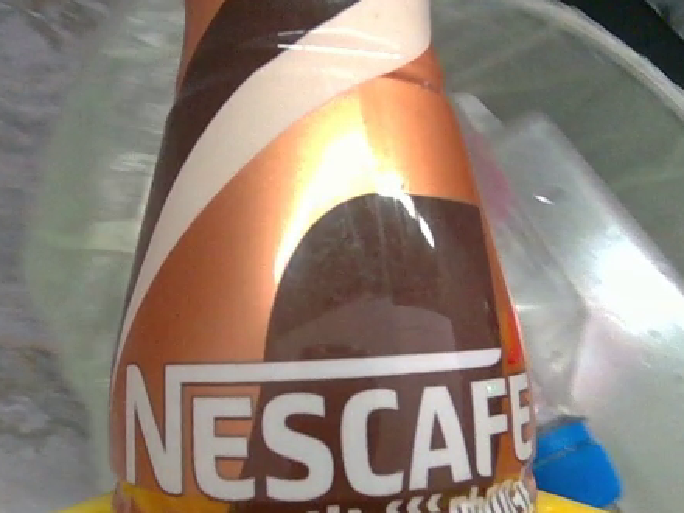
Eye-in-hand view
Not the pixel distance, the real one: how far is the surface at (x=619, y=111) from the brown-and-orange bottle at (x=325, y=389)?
I get 24.4 cm.

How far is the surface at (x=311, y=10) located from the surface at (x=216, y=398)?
roughly 4.3 cm

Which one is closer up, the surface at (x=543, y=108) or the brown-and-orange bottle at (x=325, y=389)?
Going with the brown-and-orange bottle at (x=325, y=389).

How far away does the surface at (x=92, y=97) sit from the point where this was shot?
14.8 cm, roughly.

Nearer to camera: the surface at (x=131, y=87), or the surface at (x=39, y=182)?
The surface at (x=131, y=87) is closest.

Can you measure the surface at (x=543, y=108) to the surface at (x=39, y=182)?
Straight line: 32.9 cm.

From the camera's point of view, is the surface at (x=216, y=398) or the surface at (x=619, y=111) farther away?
The surface at (x=619, y=111), by depth.

